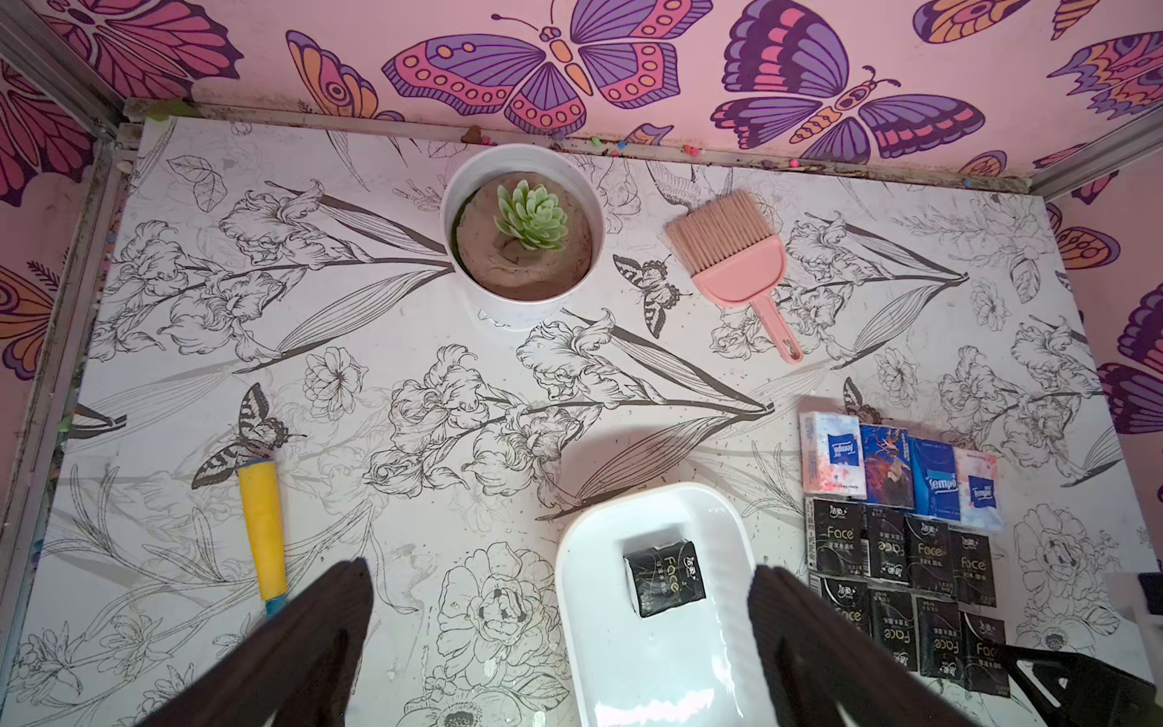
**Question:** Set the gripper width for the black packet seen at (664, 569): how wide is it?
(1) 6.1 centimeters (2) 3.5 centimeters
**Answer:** (1) 6.1 centimeters

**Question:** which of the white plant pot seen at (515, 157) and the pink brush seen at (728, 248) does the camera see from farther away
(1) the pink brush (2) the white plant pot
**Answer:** (1) the pink brush

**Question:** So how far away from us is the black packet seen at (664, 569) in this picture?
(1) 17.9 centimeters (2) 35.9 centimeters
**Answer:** (2) 35.9 centimeters

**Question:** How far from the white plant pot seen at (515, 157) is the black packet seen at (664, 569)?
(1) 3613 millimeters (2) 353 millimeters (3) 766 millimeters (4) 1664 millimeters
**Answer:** (2) 353 millimeters

